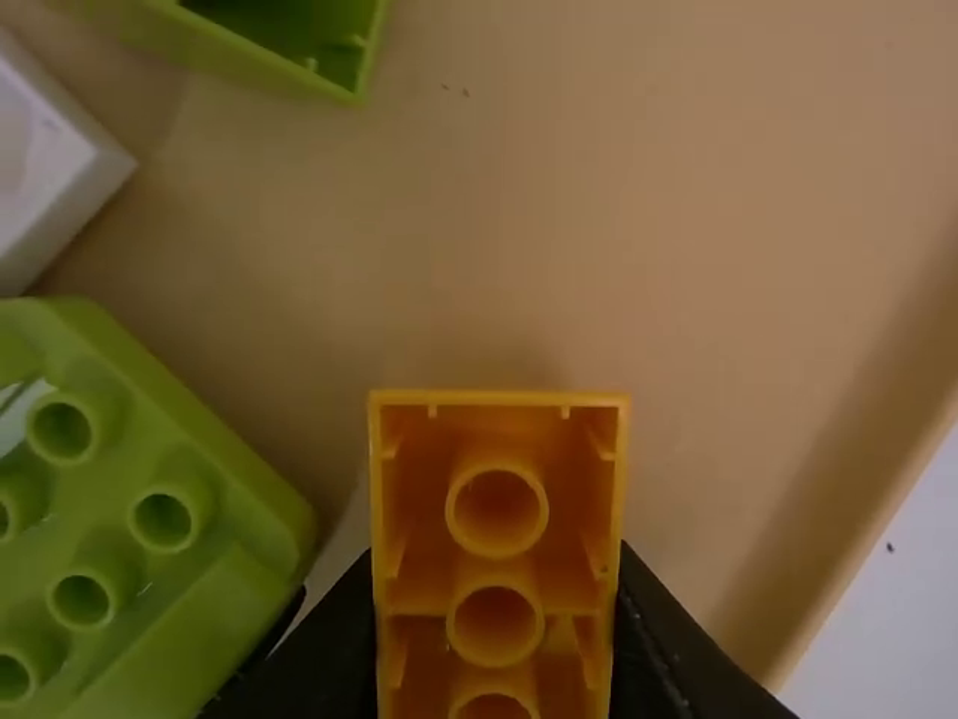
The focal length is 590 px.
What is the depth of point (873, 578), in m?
0.106
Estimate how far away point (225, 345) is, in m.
0.095
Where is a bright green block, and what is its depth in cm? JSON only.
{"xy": [157, 547], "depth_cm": 6.8}
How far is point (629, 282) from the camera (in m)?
0.094
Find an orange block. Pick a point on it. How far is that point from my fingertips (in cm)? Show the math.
Where the fingertips would meet: pixel (494, 577), depth ≈ 9.5 cm
Orange block: pixel (500, 486), depth ≈ 8.2 cm
Ahead = object depth − fingertip depth = 8.2 − 9.5 = -1.3 cm
Right of the fingertips ≈ 0.1 cm
Down from the fingertips ≈ -1.7 cm
Total distance = √(ahead² + right² + down²) = √((-1.3)² + 0.1² + (-1.7)²) = 2.1 cm
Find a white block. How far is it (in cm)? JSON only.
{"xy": [62, 164], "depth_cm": 7.5}
